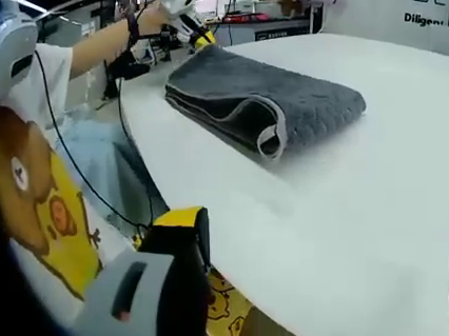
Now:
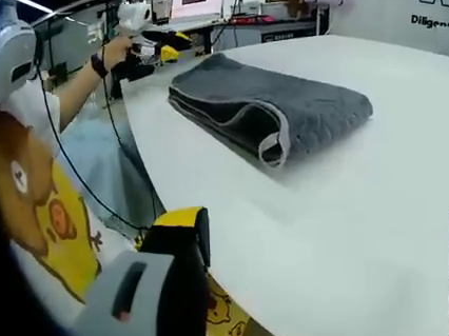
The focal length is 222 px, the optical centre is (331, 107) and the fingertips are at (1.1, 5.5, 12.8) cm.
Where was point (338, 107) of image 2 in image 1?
[333, 102]
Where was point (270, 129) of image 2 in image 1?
[267, 122]
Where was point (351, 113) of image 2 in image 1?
[345, 108]
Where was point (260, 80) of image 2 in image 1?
[256, 76]
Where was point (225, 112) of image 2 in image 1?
[222, 108]
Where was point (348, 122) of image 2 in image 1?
[342, 117]
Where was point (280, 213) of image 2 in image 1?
[279, 207]
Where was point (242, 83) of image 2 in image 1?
[239, 80]
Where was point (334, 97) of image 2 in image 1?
[329, 93]
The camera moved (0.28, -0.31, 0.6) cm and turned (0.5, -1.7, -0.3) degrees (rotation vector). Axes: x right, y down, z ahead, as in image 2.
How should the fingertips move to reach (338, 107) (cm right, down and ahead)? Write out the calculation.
Same point in image 1: (333, 102)
Lens distortion: small
Corrected for the turn = (333, 102) rotated by (-0.5, 1.7, 0.3) degrees = (340, 104)
Shift in y = 104 - 107 = -3 px, too small to triangulate
Depth ~ 26.8 cm
Right of the camera = (x - centre x) * depth / focal length = (338 - 331) * 26.8 / 222 = 0.8 cm
Down from the camera = (y - centre y) * depth / focal length = (107 - 107) * 26.8 / 222 = 0.0 cm
Offset = (right, down, depth) - fingertips = (0.8, 0.0, 26.8) - (1.1, 5.5, 12.8) = (-0.3, -5.5, 14.0) cm
Would the fingertips close on that exact spot? no
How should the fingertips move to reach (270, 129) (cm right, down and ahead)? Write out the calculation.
Same point in image 1: (267, 122)
Lens distortion: small
Corrected for the turn = (267, 122) rotated by (-0.5, 1.7, 0.3) degrees = (274, 124)
Shift in y = 124 - 129 = -5 px, too small to triangulate
Depth ~ 20.5 cm
Right of the camera ~ -5.8 cm
Down from the camera ~ 2.1 cm
Offset = (right, down, depth) - fingertips = (-5.8, 2.1, 20.5) - (1.1, 5.5, 12.8) = (-6.9, -3.4, 7.7) cm
Would the fingertips close on that exact spot? no
